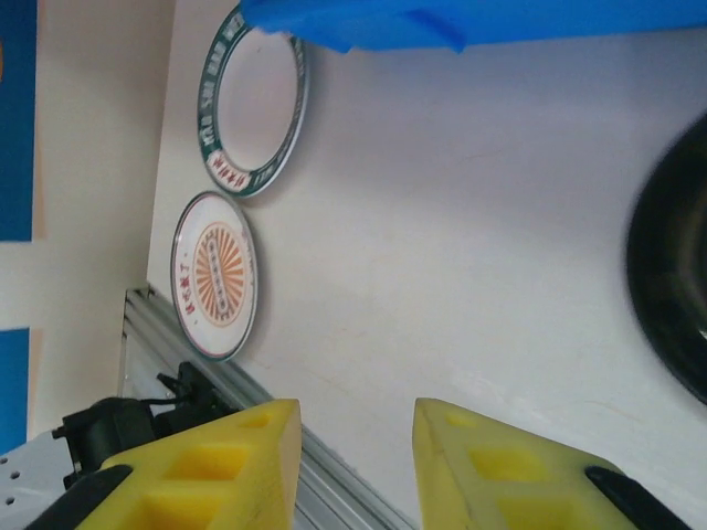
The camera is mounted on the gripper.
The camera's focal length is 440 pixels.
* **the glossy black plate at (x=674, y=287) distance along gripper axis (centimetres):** 9
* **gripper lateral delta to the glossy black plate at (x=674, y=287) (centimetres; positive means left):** -14
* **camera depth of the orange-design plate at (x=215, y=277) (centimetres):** 47
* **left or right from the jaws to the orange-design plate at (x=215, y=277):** left
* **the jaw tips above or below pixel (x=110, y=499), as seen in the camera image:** above
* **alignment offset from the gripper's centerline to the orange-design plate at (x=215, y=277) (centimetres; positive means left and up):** [15, -15]
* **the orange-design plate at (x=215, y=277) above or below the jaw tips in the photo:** above
